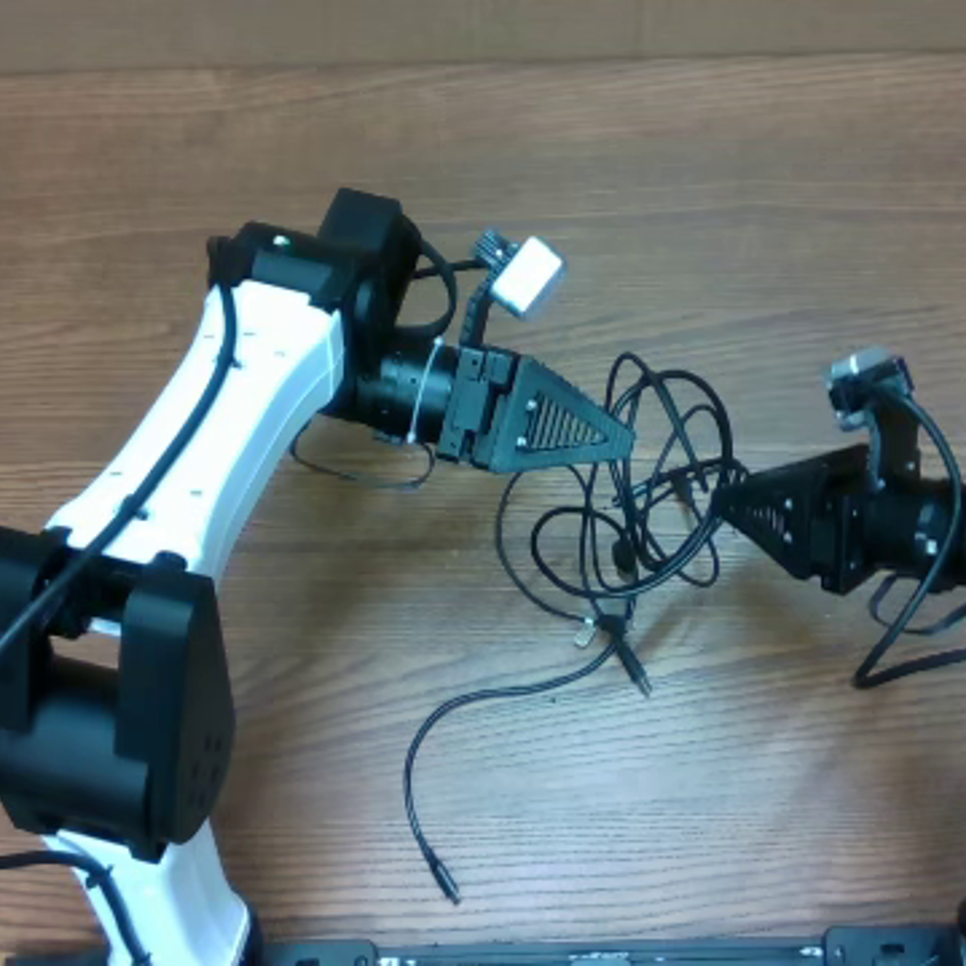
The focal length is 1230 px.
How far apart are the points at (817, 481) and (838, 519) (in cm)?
2.8
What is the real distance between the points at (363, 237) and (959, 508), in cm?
36.2
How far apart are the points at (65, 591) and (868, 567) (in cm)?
44.4
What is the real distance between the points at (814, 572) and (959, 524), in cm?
9.1
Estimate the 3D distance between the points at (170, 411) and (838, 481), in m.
0.382
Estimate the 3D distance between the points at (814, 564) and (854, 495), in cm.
5.7
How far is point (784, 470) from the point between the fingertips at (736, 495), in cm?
3.4
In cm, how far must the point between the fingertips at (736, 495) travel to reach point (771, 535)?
4.7
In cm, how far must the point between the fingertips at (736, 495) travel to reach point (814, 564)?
8.1
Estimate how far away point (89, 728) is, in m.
0.483
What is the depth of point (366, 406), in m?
0.677
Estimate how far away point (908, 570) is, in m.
0.694
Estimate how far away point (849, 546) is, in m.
0.690
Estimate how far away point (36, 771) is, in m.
0.482
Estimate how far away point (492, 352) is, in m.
0.646
